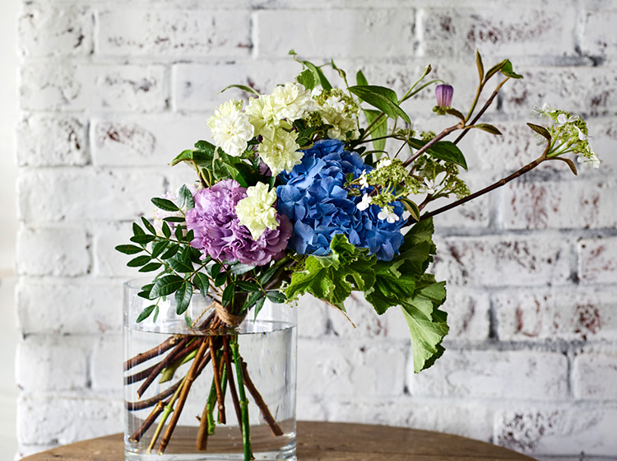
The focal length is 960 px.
Does pixel (386, 381) or the cream carnation located at (231, 128) sit farther from the camera?
pixel (386, 381)
Need to know if the clear glass vase located at (196, 388) is further from the camera than the wooden table. Yes or no?
no
Verify: pixel (461, 291) has smaller depth from the camera than the blue hydrangea. Yes or no?
no
In this picture, how far from the camera is the purple carnation located at (229, 229)?
about 94.5 cm
Estimate how far from the lens pixel (142, 335) is.
about 105.6 cm
Find the depth of pixel (230, 267).
about 98.5 cm
Distance, the purple carnation located at (229, 229) to the blue hydrangea located at (332, 205)?
about 10.4 cm
Measure the cream carnation located at (231, 128) to the wooden table located at (331, 446), straight line.
about 48.0 cm
